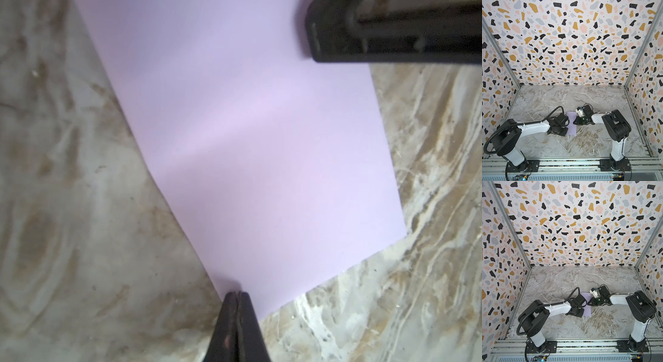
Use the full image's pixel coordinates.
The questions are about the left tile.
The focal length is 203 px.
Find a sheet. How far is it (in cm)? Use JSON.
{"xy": [251, 141], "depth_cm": 8.4}
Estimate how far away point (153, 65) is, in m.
0.073
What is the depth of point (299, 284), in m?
0.102
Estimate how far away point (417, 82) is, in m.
0.093
